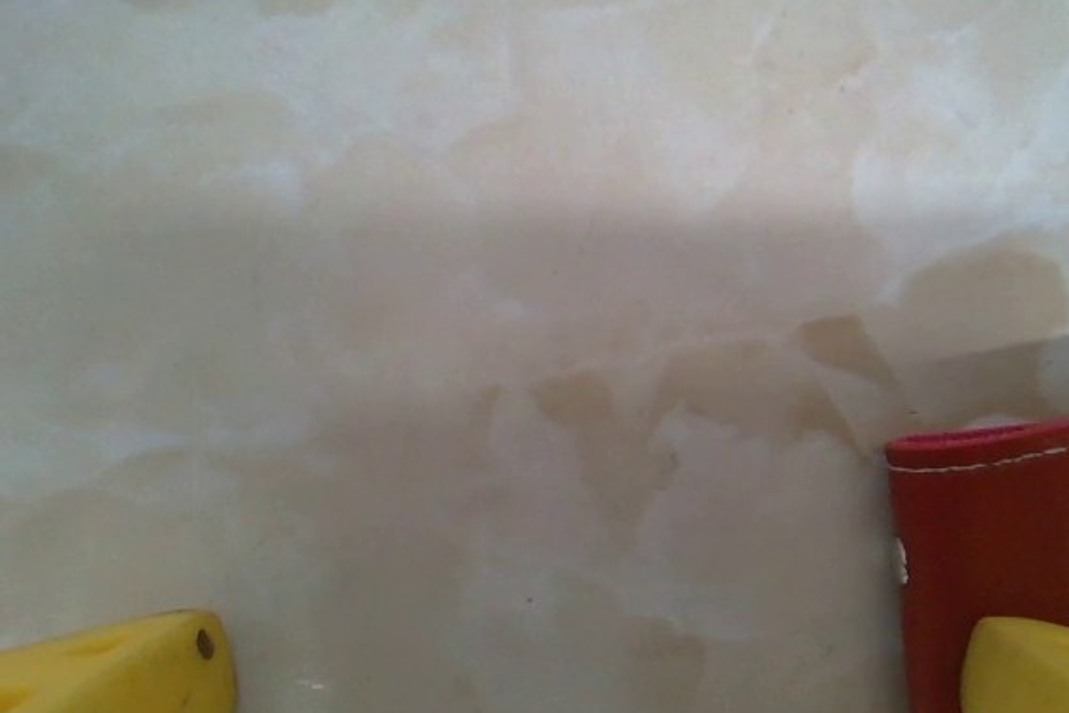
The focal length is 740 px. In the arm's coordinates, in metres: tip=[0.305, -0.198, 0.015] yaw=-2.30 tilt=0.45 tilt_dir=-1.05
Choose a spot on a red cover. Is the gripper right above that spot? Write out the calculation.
Red cover: at (1068, 523)
Spot straight below the gripper: (591, 635)
Error right in the picture ≈ 0.062 m
Error up in the picture ≈ 0.015 m
Picture right, in the arm's axes = (cos(yaw), sin(yaw)) = (cos(-2.30), sin(-2.30)) = (-0.666, -0.746)
Picture up, in the arm's axes = (-sin(yaw), cos(yaw)) = (0.746, -0.666)
Move = error right × picture right + error up × picture up = 0.062 × (-0.666, -0.746) + 0.015 × (0.746, -0.666) = (-0.030, -0.056) m
Goal = tip + move = (0.305, -0.198) + (-0.030, -0.056) = (0.275, -0.254) m
Length of the move = √((-0.030)² + (-0.056)²) = 0.064 m
Lined up (within 0.02 m)? 0.064 ≥ 0.02, so no
